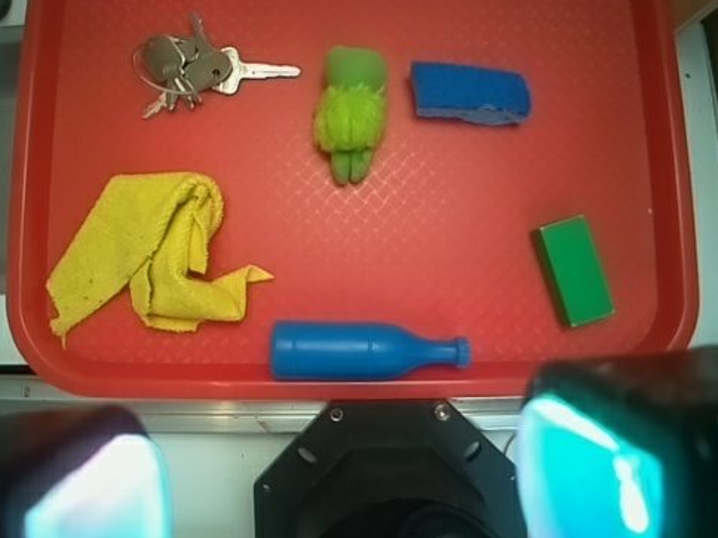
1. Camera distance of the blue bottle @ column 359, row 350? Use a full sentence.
The estimated depth of the blue bottle @ column 359, row 350 from the camera is 271 millimeters.
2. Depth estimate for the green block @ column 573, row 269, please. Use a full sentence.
The green block @ column 573, row 269 has a depth from the camera of 290 millimeters.
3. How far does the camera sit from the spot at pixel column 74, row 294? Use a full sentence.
The scene depth at the spot at pixel column 74, row 294 is 287 millimeters.
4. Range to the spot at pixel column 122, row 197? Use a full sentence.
Looking through the camera, the spot at pixel column 122, row 197 is about 285 millimeters away.
